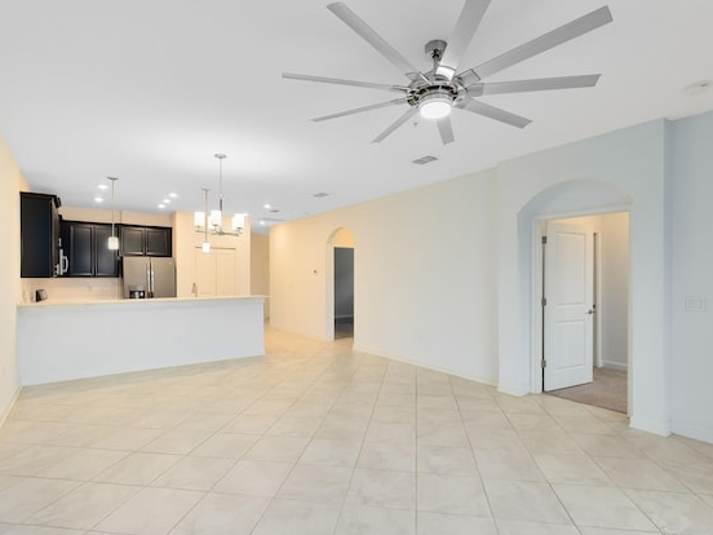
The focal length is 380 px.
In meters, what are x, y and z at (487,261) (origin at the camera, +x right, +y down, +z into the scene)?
(1.67, -0.07, 4.85)

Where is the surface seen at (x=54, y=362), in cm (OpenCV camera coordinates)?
(-392, 123, 497)

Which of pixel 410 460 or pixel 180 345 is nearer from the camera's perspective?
pixel 410 460

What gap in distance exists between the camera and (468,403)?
4.12 m

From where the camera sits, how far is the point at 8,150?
402 cm

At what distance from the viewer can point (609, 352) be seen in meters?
5.68

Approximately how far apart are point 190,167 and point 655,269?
499cm

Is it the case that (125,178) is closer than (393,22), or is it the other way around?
(393,22)

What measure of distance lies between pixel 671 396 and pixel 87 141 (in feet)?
19.5

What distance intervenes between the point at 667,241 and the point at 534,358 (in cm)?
185

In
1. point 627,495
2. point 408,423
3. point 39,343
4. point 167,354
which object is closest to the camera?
point 627,495

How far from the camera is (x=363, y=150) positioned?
404 centimetres

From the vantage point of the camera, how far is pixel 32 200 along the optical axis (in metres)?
4.86

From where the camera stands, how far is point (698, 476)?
8.60 ft

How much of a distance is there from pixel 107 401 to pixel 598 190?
18.6ft

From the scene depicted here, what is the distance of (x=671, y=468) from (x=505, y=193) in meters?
2.95

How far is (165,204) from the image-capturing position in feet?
23.4

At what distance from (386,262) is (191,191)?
3314mm

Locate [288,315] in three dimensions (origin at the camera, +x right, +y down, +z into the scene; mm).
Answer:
(-1643, 1176, 9251)

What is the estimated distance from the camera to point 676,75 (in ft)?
8.41

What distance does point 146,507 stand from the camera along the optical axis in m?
2.28

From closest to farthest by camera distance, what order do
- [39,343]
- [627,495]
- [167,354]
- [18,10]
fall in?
[18,10]
[627,495]
[39,343]
[167,354]

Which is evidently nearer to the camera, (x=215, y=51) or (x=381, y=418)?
(x=215, y=51)
